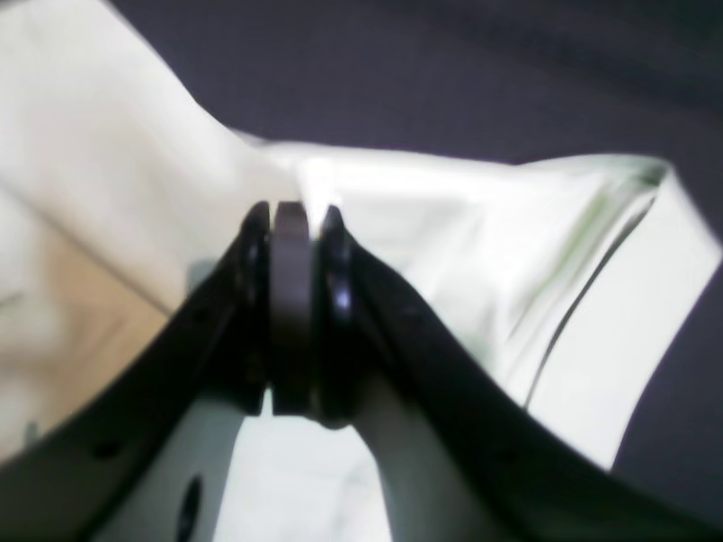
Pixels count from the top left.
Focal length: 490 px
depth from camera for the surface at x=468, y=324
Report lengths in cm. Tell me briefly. The distance between the lens and the surface at x=468, y=324 is 19.9 centimetres.
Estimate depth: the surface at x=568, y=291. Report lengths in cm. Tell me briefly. The z-distance from the camera to the surface at x=568, y=291 is 20.2 centimetres.
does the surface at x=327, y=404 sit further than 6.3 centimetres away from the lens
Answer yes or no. Yes
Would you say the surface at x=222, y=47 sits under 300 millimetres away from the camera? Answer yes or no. Yes
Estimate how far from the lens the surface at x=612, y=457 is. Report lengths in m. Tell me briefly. The surface at x=612, y=457 is at a depth of 0.223 metres.
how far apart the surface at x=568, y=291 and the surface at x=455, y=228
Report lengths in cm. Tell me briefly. The distance of the surface at x=568, y=291 from the surface at x=455, y=228 is about 5.2 centimetres.
